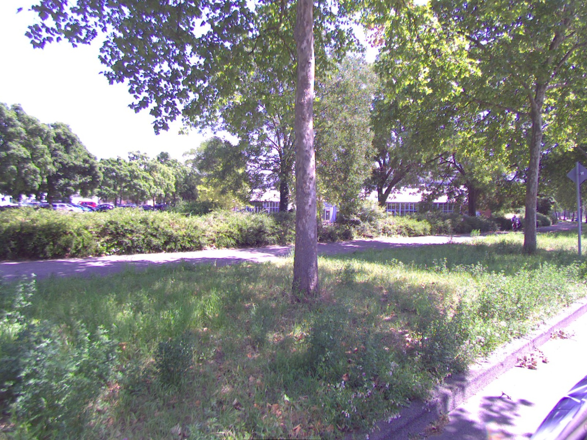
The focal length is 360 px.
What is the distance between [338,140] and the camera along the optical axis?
54.9 feet

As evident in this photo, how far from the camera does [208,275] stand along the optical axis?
24.7 feet

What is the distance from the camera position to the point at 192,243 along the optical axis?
1211 cm

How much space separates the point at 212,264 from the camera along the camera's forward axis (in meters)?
8.47

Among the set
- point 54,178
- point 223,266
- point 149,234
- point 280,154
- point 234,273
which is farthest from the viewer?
point 54,178

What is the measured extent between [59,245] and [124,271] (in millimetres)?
3990

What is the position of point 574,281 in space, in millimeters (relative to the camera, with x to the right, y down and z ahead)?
(4723, 991, 6281)

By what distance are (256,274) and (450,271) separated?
432 centimetres

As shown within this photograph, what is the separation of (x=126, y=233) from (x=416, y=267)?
27.4 feet

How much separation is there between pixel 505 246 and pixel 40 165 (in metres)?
33.1

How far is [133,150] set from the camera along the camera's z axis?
208 feet

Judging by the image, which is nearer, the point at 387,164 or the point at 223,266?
the point at 223,266

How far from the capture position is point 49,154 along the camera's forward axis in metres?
31.9

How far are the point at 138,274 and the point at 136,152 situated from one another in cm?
6255

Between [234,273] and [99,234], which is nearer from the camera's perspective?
[234,273]

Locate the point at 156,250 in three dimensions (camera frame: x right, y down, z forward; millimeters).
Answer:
(-4399, 957, 11563)

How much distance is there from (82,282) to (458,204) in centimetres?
3931

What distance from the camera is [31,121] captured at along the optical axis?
93.1ft

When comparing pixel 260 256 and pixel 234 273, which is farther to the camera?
pixel 260 256

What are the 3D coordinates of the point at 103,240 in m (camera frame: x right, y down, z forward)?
(-5.47, 0.57, 10.32)

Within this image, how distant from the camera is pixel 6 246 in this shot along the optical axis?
900cm

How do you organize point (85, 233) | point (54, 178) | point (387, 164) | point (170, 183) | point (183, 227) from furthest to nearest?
point (170, 183), point (54, 178), point (387, 164), point (183, 227), point (85, 233)

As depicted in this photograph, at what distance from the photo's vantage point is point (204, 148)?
66.1 feet
